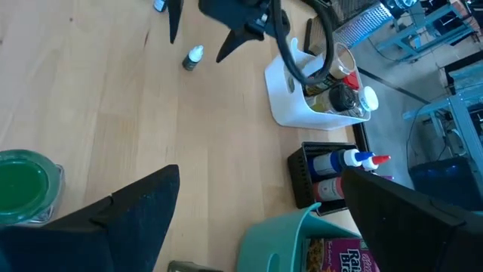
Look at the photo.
Where is the green-lidded jar at x=23, y=190 left-right relative to the gripper fingers, and how far? Round it.
Answer:
left: 14 centimeters
how far up or down should you move the gripper, in its own frame, to line up on the green-lidded jar at x=23, y=190? Round it.
Answer:
down: 3 centimeters
Distance the end effector must still advance to draw level with the green-lidded jar at x=23, y=190? Round it.
Answer:
3 centimeters
